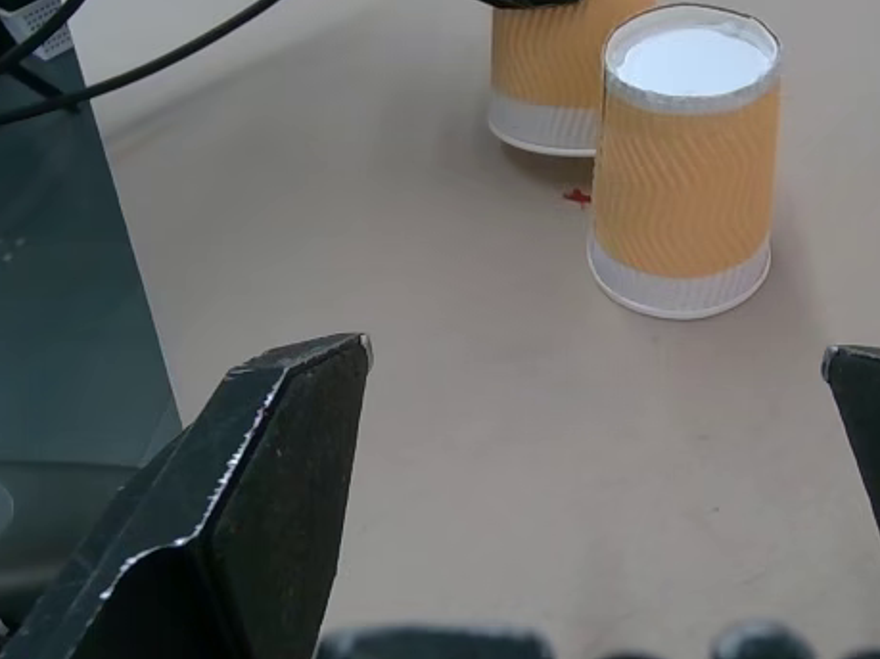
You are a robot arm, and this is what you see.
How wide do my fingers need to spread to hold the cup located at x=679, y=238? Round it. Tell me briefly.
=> It measures about 2 inches.
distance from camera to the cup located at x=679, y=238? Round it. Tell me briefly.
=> 10 inches.
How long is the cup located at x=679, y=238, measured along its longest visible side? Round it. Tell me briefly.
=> It comes to about 4 inches.
